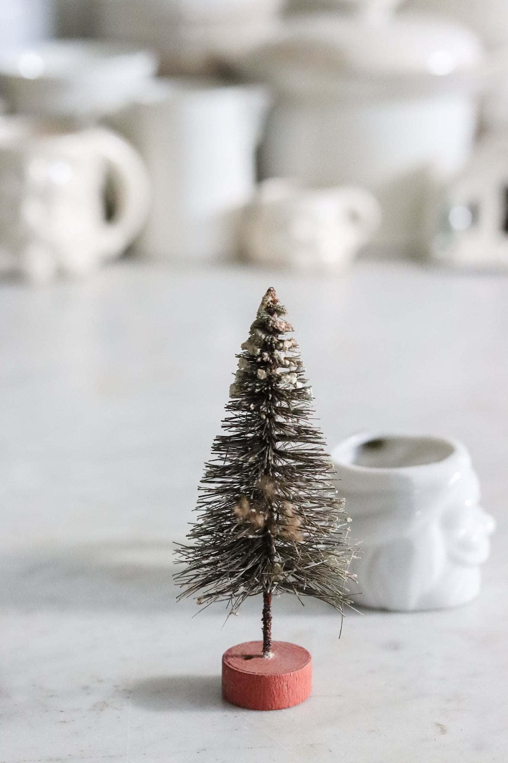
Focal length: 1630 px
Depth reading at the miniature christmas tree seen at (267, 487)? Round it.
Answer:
The z-distance from the camera to the miniature christmas tree seen at (267, 487) is 46 centimeters.
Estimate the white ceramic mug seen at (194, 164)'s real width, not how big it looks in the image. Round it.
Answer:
The white ceramic mug seen at (194, 164) is roughly 9 centimeters across.
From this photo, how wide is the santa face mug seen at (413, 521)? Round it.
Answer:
A grasp on the santa face mug seen at (413, 521) requires a jaw opening of about 6 centimeters.
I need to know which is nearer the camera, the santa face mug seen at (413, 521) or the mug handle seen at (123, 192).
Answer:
Of the santa face mug seen at (413, 521) and the mug handle seen at (123, 192), the shallower in depth is the santa face mug.
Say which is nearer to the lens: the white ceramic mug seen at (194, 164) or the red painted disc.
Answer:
In the depth comparison of the white ceramic mug seen at (194, 164) and the red painted disc, the closer one is the red painted disc.
